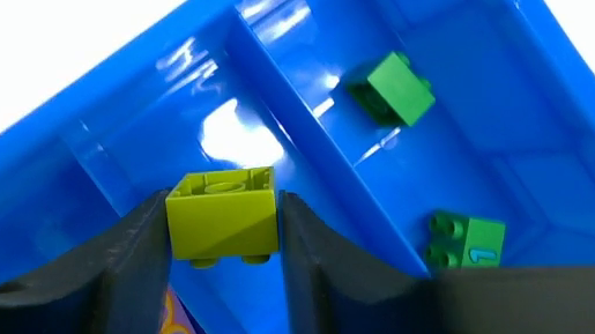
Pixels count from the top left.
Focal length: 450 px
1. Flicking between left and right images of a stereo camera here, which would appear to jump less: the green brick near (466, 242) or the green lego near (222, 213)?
The green brick
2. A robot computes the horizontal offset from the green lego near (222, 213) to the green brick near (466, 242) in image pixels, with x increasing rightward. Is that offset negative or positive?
Positive
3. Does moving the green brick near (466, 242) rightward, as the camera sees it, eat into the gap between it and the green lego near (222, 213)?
No
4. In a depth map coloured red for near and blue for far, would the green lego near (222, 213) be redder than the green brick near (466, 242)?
Yes
